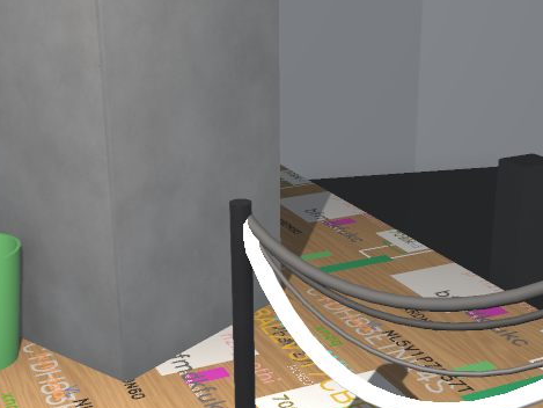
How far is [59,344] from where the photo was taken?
0.827 m

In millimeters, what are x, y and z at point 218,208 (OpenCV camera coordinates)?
(-49, 4, 838)

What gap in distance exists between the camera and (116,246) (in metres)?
0.745

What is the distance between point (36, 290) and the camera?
2.714ft

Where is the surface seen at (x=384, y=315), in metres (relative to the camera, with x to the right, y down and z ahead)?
(0.060, 0.059, 0.478)

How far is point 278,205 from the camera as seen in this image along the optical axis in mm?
915

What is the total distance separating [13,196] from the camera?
81.1 centimetres

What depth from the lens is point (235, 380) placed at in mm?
531

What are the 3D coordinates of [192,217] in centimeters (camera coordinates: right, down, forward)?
(-7.1, 1.2, 81.1)

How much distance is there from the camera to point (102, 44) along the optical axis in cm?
69.3

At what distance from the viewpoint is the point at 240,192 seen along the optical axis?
861 mm

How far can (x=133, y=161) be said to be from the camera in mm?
739
